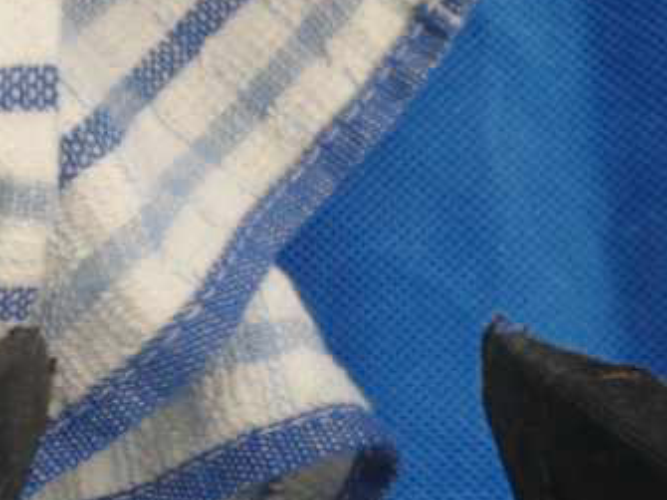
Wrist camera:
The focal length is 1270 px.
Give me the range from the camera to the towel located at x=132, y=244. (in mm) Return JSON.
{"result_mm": 165}
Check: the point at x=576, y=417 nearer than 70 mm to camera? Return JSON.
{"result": false}
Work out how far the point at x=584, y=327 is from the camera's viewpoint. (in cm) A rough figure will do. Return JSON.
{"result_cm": 19}
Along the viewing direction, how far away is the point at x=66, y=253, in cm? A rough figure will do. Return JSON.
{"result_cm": 16}
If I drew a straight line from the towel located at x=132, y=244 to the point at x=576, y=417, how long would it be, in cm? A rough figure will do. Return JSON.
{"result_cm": 7}
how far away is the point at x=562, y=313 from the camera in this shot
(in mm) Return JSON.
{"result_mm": 186}
